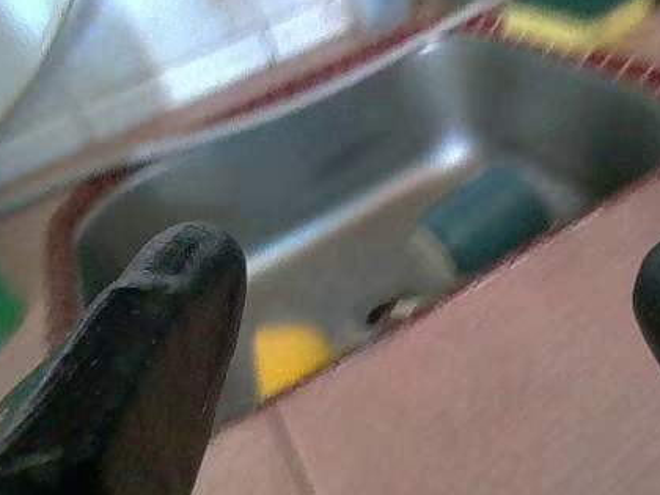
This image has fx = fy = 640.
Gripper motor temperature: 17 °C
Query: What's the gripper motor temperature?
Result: The gripper motor temperature is 17 °C.
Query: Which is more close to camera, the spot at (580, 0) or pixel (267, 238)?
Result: spot at (580, 0)
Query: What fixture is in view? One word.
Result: Sink
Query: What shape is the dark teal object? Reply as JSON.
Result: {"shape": "cylindrical"}
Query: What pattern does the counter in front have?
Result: Plain tiles with grout lines
